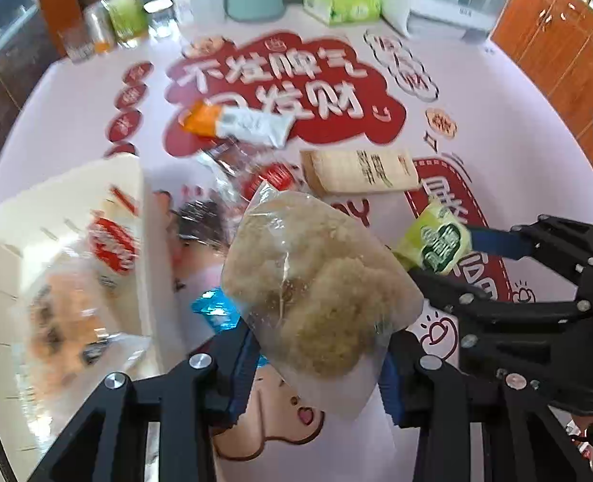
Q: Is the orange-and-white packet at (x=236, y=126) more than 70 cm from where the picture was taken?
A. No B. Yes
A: A
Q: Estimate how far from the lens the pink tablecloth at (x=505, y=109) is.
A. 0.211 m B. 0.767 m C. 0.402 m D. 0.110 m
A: C
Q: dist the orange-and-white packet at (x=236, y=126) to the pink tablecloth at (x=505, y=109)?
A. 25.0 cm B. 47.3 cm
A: B
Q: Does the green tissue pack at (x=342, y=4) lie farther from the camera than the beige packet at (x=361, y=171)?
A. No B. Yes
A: B
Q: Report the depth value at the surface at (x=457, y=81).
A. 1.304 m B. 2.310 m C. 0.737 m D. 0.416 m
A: D
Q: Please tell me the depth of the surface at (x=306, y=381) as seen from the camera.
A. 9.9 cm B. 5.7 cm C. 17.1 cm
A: A
